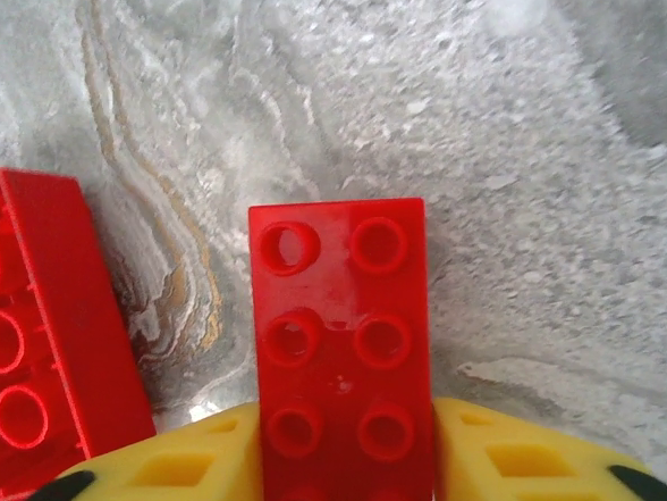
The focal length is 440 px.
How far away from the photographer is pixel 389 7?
0.09m

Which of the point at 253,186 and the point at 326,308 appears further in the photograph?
the point at 253,186

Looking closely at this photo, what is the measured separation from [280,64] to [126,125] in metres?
0.04

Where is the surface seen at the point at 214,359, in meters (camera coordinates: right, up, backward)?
(-0.028, -0.026, -0.105)

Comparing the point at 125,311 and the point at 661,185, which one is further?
the point at 125,311

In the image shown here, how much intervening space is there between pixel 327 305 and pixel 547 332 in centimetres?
4.7

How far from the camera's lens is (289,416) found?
0.264ft

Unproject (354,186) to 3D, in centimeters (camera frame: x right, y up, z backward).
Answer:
(0.5, 1.4, -9.6)

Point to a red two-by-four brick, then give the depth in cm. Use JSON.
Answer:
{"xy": [342, 322], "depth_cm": 7.9}

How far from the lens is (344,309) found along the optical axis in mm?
78

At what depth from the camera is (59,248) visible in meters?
0.09

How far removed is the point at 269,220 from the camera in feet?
0.26

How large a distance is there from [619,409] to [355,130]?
7.9 cm

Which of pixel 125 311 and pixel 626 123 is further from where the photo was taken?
pixel 125 311

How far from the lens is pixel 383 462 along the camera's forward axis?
0.260ft

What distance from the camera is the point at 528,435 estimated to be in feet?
0.23

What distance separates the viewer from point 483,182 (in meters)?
0.09

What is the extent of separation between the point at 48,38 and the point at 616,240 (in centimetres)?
13.7
